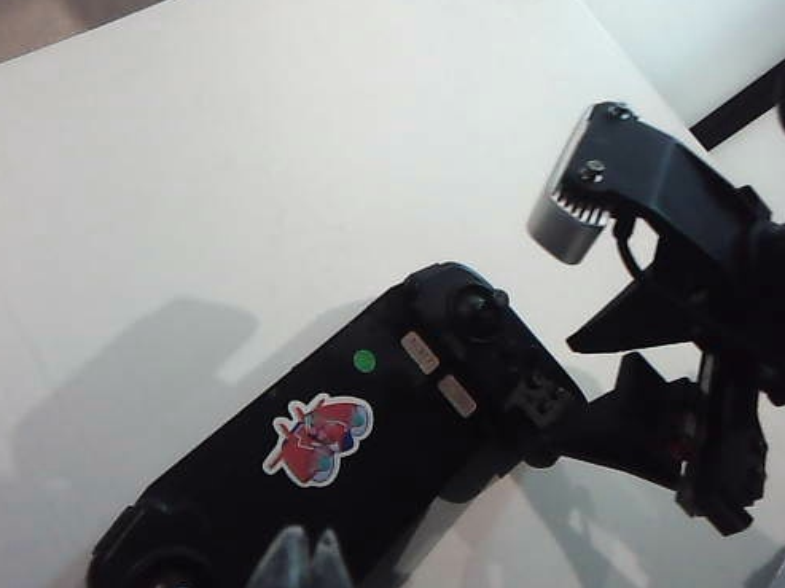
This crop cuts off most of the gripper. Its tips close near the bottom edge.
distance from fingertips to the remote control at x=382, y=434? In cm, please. 21.1 cm.
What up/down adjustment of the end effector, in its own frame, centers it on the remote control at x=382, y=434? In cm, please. Down 12.6 cm.
